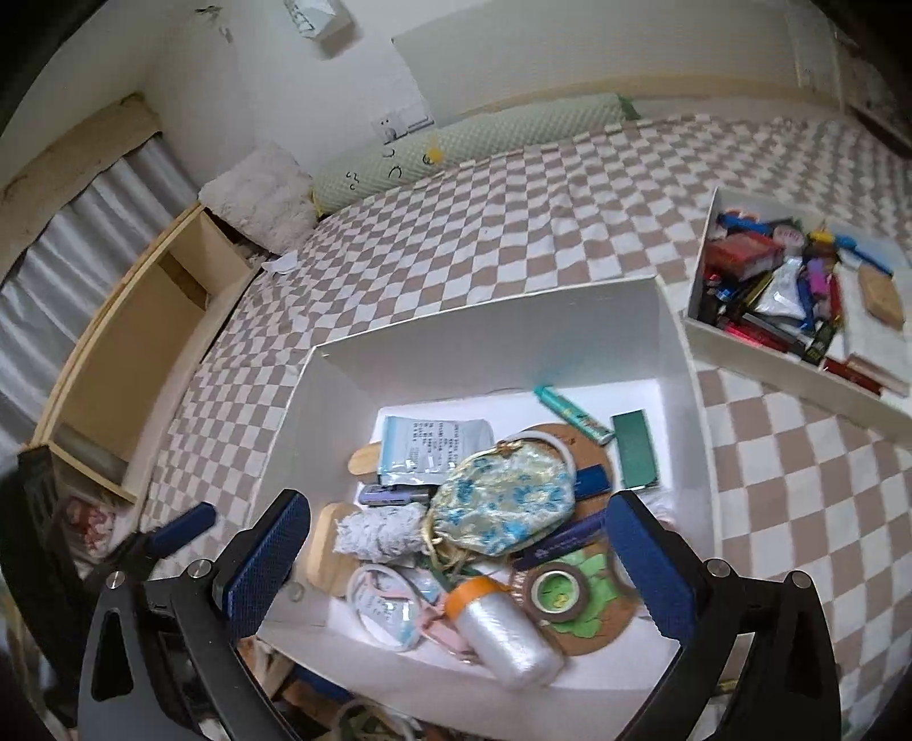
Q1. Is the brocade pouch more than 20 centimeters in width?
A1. no

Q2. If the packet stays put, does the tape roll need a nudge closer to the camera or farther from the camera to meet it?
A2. farther

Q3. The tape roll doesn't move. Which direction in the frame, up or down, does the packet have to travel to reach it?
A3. down

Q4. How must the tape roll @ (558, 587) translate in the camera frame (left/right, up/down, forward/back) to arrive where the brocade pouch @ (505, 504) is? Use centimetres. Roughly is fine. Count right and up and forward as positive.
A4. [-3, 5, 2]

